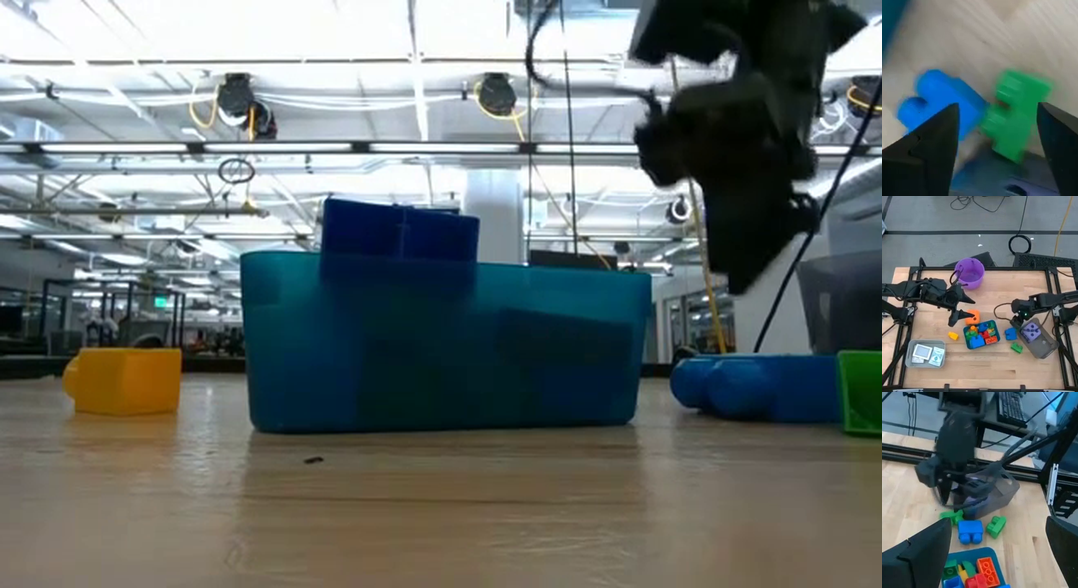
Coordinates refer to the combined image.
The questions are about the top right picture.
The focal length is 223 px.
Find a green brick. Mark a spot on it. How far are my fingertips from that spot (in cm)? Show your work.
Where the fingertips would meet: pixel (997, 111), depth ≈ 10.9 cm
Green brick: pixel (1015, 113), depth ≈ 16.7 cm
Ahead = object depth - fingertip depth = 16.7 - 10.9 = 5.8 cm
Right of the fingertips ≈ 1.9 cm
Down from the fingertips ≈ 1.2 cm
Distance = √(ahead² + right² + down²) = √(5.8² + 1.9² + 1.2²) = 6.2 cm
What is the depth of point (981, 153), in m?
0.188
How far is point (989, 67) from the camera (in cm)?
19.7
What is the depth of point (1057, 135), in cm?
8.2
